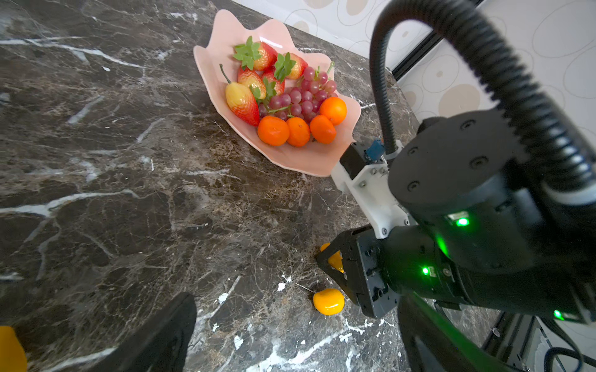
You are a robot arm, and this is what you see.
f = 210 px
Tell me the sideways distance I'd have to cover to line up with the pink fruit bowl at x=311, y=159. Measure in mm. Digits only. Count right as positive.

+27

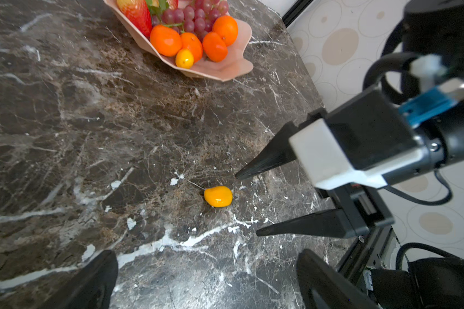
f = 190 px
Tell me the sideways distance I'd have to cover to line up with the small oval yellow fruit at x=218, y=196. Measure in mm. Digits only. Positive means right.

+17

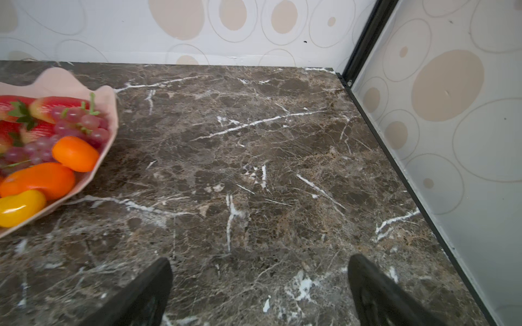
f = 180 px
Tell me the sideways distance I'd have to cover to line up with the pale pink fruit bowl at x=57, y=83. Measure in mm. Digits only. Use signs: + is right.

-299

